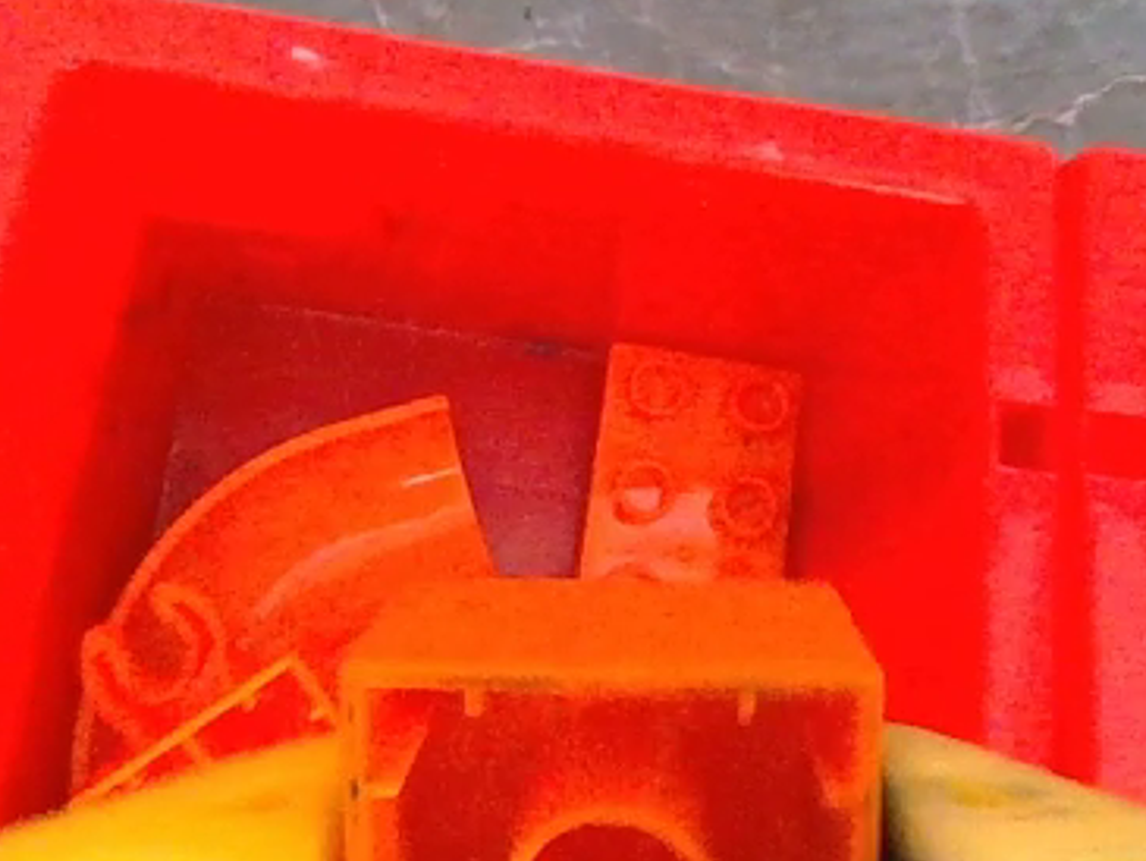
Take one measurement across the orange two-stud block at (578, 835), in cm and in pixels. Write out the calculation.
Real size ~ 3.1 cm
Opposite edges: (350, 835), (874, 835)
Apparent size = 874 - 350 = 524 px
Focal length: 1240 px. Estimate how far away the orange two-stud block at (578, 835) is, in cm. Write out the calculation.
Depth = focal length * real size / apparent size = 1240 * 3.1 / 524 = 7.3 cm
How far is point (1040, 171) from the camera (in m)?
0.14
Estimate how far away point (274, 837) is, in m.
0.08
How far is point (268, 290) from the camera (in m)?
0.19
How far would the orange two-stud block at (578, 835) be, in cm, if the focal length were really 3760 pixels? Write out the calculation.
Depth = focal length * real size / apparent size = 3760 * 3.1 / 524 = 22.2 cm
